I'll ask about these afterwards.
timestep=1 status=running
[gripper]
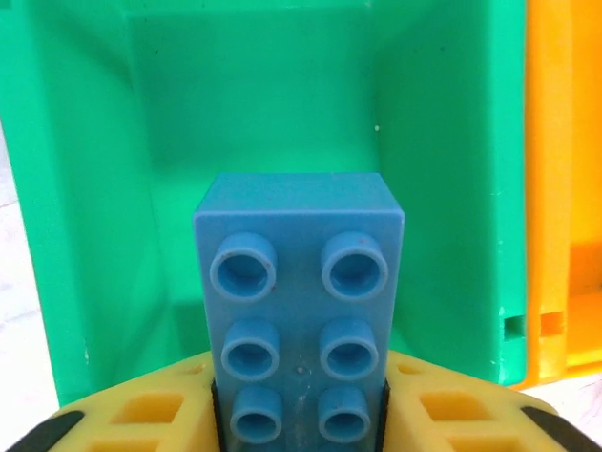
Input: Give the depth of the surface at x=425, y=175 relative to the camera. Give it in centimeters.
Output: It's about 12.9 cm away.
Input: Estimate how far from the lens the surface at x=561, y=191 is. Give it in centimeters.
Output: Maybe 9.6 cm.
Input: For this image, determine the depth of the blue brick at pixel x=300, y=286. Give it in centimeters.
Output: The blue brick at pixel x=300, y=286 sits about 6.1 cm away.
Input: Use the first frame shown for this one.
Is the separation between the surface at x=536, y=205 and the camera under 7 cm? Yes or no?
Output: no
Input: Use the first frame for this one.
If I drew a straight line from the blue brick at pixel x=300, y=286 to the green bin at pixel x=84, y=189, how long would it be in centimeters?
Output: approx 6.3 cm
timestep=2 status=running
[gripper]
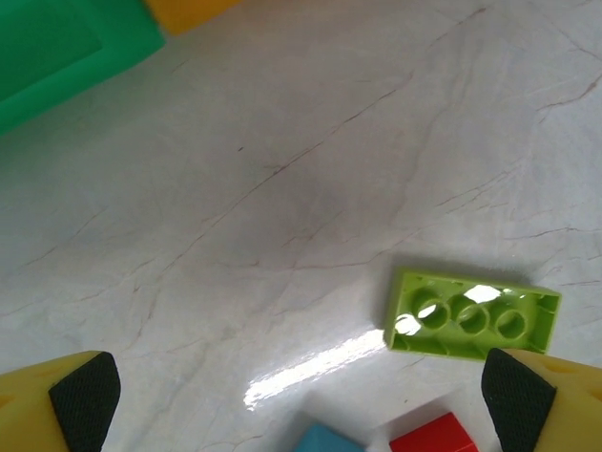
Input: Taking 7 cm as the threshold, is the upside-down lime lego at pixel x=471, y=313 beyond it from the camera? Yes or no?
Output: yes
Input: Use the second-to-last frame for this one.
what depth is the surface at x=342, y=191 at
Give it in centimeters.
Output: I'd estimate 6.3 cm.
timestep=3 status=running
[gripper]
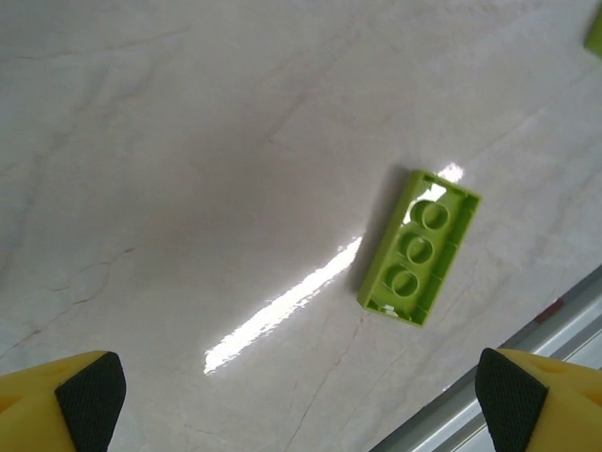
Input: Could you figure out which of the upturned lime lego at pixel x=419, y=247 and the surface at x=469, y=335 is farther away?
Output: The surface at x=469, y=335 is more distant.
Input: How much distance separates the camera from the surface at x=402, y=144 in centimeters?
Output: Its depth is about 16.5 cm.
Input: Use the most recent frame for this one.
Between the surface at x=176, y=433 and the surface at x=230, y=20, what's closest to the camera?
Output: the surface at x=230, y=20
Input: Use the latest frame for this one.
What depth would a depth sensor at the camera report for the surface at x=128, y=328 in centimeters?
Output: It's 15.6 cm away.
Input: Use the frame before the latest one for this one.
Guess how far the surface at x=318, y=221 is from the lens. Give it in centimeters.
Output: I'd say 14.9 cm.
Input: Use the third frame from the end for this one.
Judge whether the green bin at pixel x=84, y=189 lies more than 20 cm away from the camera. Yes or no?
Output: no
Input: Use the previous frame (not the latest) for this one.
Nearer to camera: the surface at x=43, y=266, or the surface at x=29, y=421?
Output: The surface at x=29, y=421 is nearer the lens.
